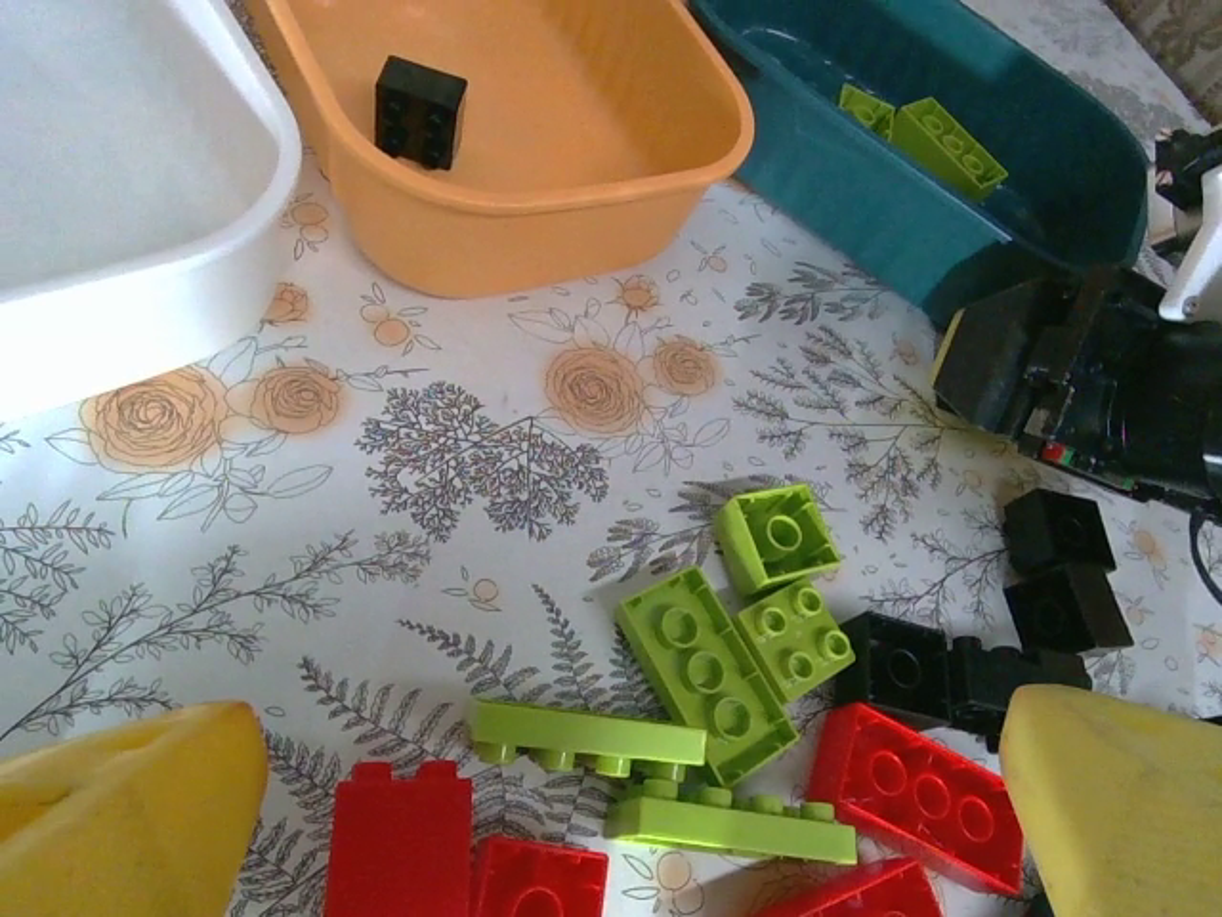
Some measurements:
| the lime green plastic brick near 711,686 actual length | 63 mm. |
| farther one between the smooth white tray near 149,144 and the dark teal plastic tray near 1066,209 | The dark teal plastic tray. |
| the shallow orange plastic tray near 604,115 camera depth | 353 mm. |
